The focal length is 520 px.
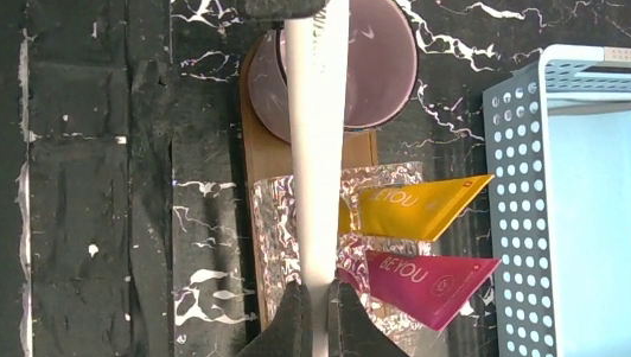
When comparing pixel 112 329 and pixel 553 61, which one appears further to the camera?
pixel 553 61

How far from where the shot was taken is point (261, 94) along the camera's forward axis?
1.087 ft

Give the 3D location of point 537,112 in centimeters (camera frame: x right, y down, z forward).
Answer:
(16.6, -4.9, 38.4)

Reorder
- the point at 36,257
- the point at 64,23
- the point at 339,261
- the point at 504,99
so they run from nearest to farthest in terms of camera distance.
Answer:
the point at 339,261, the point at 36,257, the point at 64,23, the point at 504,99

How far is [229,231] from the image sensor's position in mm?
380

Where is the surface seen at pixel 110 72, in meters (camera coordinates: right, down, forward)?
(-0.142, -0.073, 0.369)

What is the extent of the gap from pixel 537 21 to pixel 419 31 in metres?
0.130

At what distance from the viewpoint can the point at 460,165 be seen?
0.448 m

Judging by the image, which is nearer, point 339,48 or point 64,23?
point 339,48

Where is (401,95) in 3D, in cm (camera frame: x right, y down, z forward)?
(5.2, -4.9, 31.1)

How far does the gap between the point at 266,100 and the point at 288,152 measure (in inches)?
2.10

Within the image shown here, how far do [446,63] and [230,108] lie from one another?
194 mm

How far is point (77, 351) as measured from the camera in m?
0.341

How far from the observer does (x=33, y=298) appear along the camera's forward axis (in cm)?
33.5

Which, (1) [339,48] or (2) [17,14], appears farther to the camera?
(2) [17,14]

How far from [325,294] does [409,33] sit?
224 millimetres

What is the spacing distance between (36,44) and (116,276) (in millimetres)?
164

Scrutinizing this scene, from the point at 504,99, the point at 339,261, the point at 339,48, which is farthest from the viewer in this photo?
the point at 504,99

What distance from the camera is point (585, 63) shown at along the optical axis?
401mm

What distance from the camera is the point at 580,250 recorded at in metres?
0.479

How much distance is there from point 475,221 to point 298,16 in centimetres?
39.7

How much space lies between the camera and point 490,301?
444mm

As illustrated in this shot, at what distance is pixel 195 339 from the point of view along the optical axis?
1.195 feet
